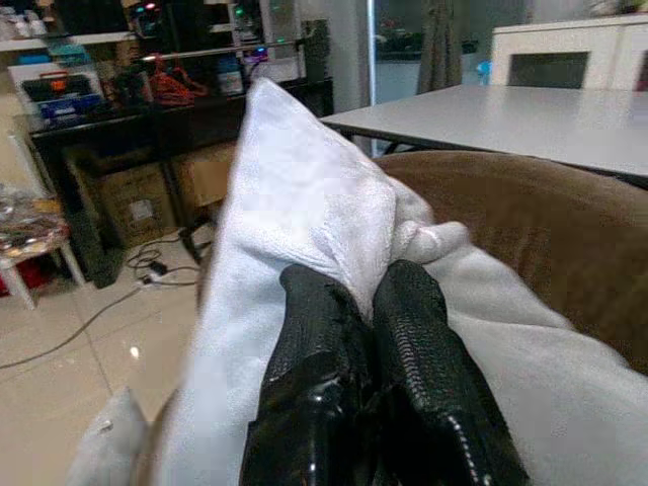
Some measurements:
distance between the pillow @ (294, 192) and the surface at (507, 239) ... 53.8 cm
nearest pick (the surface at (631, 214), the pillow @ (294, 192)) ... The pillow @ (294, 192)
the surface at (594, 276) to the surface at (600, 99) dist ... 73.1 cm
the surface at (594, 276) vs the surface at (600, 99) farther ... The surface at (600, 99)
the surface at (322, 284) depth ... 8.3 cm
